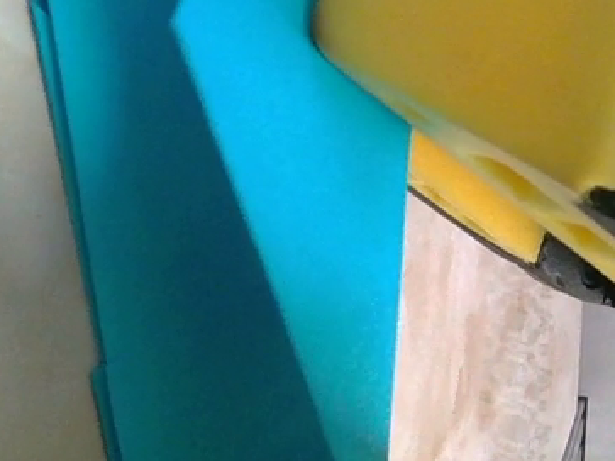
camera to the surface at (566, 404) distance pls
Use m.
Looks like 0.488 metres.

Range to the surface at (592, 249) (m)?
It's about 0.076 metres away.

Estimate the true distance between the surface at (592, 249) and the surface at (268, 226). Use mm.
Roughly 38 millimetres.

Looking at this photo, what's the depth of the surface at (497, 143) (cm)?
That's 6.2 centimetres.

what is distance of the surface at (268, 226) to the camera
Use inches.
The depth is 2.8 inches.

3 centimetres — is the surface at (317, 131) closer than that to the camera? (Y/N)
N

